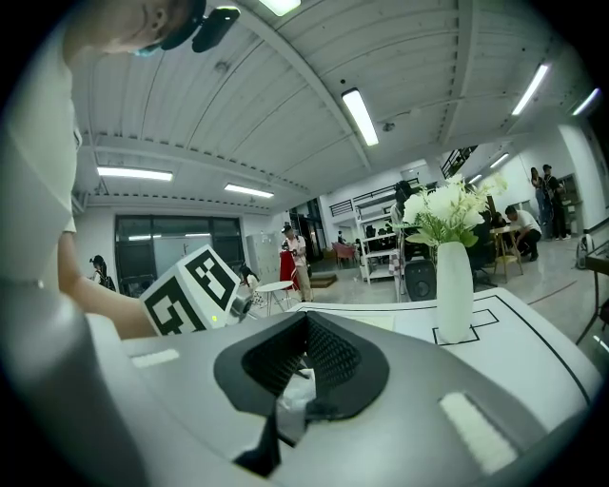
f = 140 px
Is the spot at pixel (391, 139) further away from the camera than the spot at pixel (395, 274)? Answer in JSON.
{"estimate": true}
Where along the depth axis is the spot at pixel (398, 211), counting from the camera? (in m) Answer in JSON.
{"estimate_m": 1.45}
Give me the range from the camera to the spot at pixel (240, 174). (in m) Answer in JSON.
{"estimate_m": 2.49}
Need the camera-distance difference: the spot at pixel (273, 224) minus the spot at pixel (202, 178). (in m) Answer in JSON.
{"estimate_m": 2.57}
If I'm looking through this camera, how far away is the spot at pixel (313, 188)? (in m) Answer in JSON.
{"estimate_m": 4.23}
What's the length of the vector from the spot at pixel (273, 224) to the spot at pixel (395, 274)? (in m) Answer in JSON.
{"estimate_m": 4.22}
